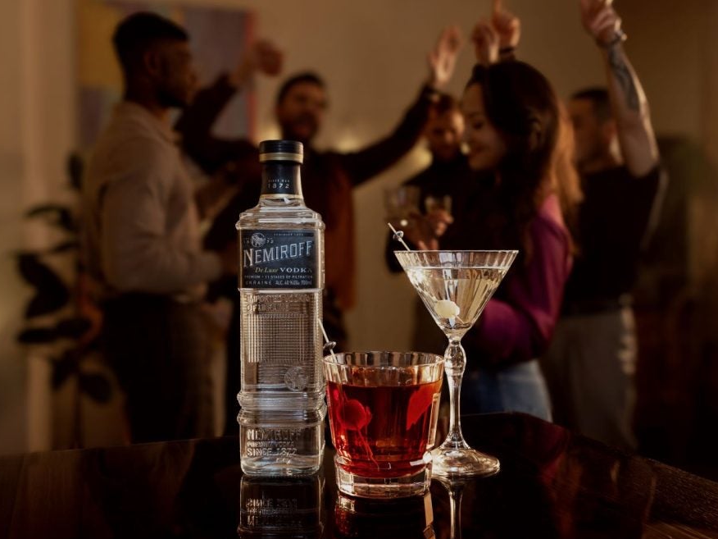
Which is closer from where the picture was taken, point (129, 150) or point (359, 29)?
point (129, 150)

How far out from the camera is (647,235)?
2.44m

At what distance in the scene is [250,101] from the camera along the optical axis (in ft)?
10.3

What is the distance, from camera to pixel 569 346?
7.92 ft

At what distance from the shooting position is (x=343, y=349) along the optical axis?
2.57m

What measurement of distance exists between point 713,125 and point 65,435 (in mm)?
2876

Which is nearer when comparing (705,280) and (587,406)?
(587,406)

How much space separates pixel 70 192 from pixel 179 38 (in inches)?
48.1

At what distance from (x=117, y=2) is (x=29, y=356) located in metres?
1.34

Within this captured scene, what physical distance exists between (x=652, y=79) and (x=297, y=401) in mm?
3136

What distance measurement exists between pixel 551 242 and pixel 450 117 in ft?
2.46

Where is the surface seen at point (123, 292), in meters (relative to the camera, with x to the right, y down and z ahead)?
(-0.53, 0.05, 1.84)

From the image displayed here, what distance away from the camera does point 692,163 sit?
3461mm

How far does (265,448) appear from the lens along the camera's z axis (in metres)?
0.78

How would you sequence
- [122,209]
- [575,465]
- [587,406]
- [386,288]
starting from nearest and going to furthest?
[575,465], [122,209], [587,406], [386,288]

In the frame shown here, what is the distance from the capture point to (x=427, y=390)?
690mm

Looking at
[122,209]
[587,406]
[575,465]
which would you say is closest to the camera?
[575,465]

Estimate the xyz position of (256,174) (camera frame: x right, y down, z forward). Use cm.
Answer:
(-30, -28, 239)

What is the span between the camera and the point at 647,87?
3.46 m

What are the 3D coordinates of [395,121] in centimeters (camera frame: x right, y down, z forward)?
(15, -59, 323)

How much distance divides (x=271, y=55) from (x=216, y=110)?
374 mm

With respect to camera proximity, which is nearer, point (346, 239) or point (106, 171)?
point (106, 171)

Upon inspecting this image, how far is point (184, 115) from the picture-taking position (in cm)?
242
